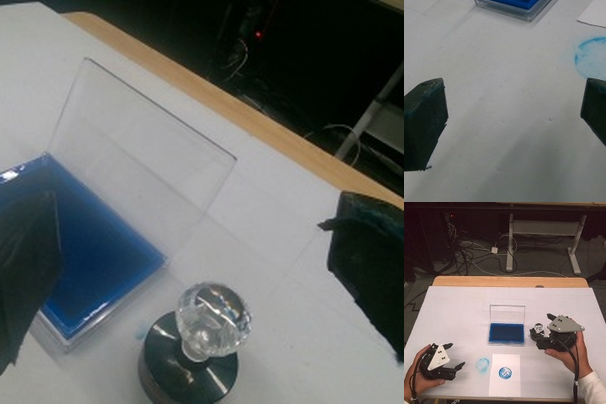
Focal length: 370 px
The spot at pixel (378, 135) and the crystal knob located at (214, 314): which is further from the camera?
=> The spot at pixel (378, 135)
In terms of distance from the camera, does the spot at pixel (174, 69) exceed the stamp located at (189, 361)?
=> Yep
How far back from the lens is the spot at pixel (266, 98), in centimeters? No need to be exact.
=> Approx. 204 centimetres
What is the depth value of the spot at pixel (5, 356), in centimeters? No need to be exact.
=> Approx. 7 centimetres
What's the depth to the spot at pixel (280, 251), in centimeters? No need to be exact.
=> Approx. 31 centimetres
